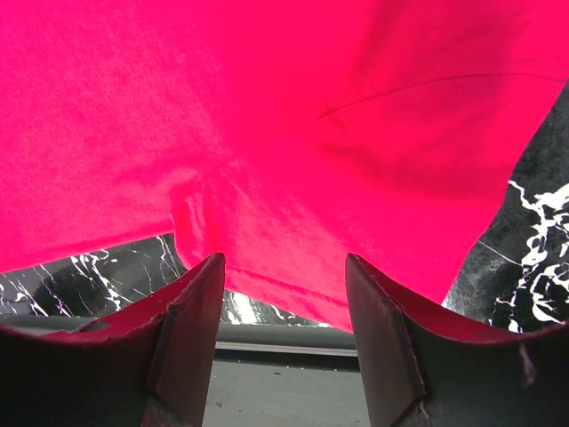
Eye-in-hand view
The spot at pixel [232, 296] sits 26.1 centimeters from the camera.
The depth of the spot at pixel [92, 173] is 24.1 centimeters.
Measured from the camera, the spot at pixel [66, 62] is 20.5 centimeters away.
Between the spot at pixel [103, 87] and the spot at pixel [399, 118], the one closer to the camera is the spot at pixel [399, 118].
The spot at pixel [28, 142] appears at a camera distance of 24.6 centimeters.
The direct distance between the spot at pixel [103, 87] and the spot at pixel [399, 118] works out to 17.1 centimeters.
